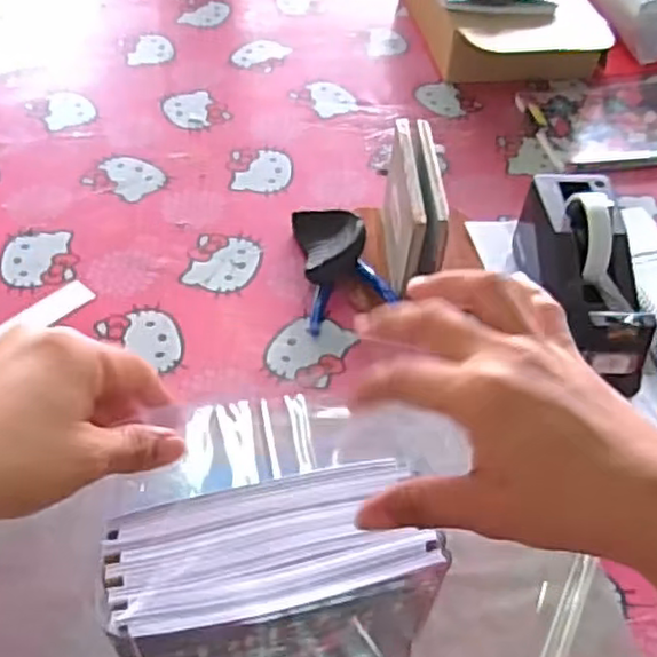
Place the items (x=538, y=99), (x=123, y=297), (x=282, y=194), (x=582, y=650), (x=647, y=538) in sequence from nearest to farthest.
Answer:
(x=647, y=538) → (x=582, y=650) → (x=123, y=297) → (x=282, y=194) → (x=538, y=99)

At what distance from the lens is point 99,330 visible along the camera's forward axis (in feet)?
2.29

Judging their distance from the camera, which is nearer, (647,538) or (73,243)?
(647,538)

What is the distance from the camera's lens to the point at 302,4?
44.94 inches

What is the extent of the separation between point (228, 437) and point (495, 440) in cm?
39.6

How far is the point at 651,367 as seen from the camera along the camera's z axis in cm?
68.8

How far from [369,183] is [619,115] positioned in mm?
360

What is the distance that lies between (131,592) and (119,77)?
0.79 metres

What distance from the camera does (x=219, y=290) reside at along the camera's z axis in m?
0.74

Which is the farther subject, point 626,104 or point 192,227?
point 626,104

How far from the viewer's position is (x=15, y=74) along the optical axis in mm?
970

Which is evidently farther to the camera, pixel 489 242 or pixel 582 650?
pixel 489 242

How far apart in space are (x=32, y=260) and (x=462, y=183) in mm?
471

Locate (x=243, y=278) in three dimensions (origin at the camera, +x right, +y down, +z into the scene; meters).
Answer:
(-0.084, -0.049, 0.753)

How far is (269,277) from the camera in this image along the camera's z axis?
2.472 feet

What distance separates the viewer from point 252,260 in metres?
0.77

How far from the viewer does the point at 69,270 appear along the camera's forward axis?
0.75 m

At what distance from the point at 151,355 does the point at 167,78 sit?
453 mm

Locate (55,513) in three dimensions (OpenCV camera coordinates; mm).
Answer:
(-195, 132, 547)

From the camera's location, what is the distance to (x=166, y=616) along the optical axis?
34.3 centimetres

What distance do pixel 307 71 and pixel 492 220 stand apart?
1.160 ft

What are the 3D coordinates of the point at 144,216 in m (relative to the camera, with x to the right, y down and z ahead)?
(-0.194, -0.118, 0.808)

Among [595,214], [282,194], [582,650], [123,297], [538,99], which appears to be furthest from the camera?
[538,99]
